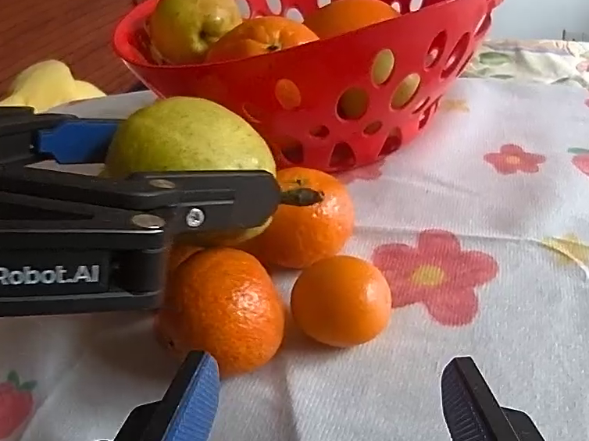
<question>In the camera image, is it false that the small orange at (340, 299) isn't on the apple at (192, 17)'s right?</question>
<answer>yes</answer>
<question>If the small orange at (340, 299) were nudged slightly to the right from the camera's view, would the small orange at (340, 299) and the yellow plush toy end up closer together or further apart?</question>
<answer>further apart</answer>
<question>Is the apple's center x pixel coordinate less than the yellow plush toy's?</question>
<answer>no</answer>
